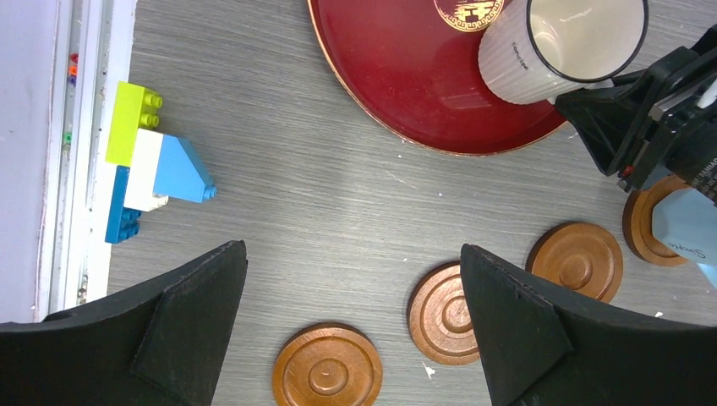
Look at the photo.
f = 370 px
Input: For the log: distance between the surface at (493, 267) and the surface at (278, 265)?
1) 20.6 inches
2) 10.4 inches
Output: 2
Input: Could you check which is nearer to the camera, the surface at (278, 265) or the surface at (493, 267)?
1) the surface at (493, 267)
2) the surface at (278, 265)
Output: 1
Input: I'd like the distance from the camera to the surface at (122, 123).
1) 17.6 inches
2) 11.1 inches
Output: 2
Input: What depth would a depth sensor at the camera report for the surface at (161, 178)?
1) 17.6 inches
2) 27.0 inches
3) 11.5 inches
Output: 3
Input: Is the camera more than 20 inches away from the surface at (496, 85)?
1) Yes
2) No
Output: 2
